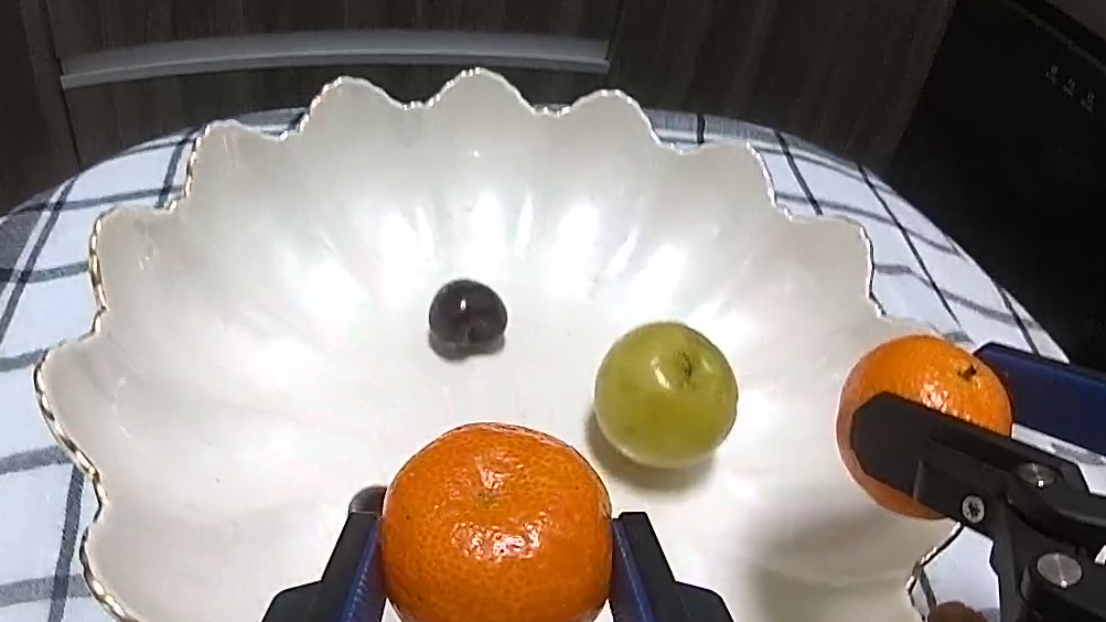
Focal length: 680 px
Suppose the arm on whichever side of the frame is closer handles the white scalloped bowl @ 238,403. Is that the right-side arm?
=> no
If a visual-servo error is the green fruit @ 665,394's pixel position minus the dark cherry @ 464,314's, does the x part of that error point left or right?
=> right
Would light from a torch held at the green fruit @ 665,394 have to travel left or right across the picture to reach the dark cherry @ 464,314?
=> left
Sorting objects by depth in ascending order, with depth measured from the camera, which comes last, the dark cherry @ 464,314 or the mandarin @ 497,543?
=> the dark cherry
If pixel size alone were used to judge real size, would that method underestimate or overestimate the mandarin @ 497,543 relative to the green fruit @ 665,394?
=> overestimate
